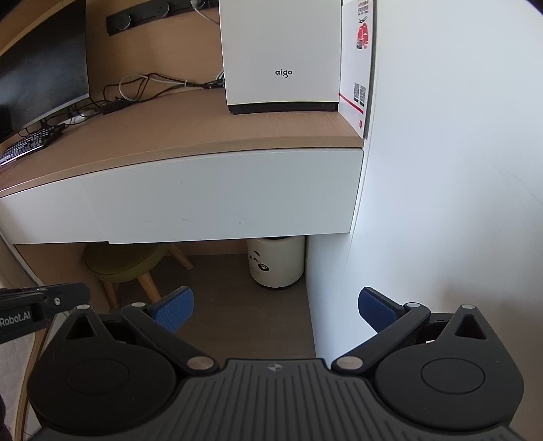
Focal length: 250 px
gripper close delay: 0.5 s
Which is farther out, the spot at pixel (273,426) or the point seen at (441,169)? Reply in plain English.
It would be the point seen at (441,169).
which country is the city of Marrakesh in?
Marrakesh is in Morocco.
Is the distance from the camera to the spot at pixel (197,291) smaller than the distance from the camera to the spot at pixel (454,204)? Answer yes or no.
no
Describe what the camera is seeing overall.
A desk with a brown top and a white front panel stands across the view, with a monitor, a keyboard, cables and a large white box-like object on it. Below it are a round stool and a white bin, and a large pale panel fills the right side. The gripper's black fingers with blue tips are at the bottom of the frame.
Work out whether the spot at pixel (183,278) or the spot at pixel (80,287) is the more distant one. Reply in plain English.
I'd go with the spot at pixel (183,278).
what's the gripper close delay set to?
0.5 s
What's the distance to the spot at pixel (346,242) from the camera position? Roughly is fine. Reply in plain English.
47 centimeters from the camera.
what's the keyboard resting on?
A brown desktop
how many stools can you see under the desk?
There is one stool.
